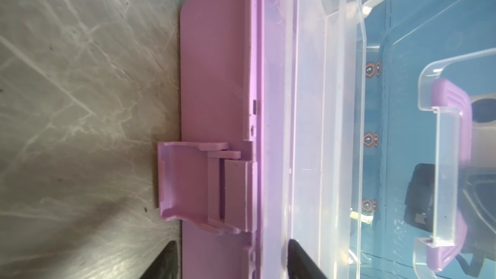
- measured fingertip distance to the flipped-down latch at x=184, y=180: 2.0 in
